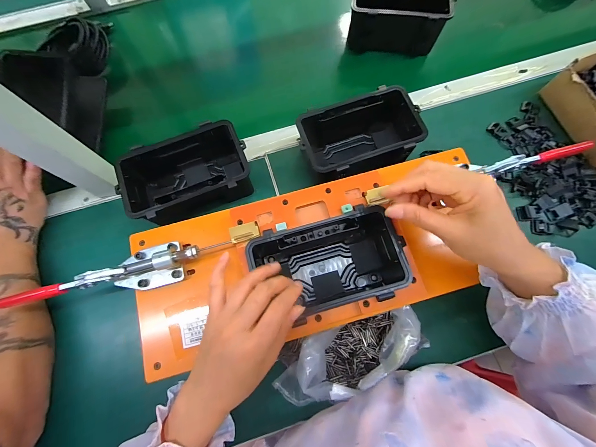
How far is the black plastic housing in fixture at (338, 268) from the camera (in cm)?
33.8
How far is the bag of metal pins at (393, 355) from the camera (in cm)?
34.4
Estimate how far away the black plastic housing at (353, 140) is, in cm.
42.0
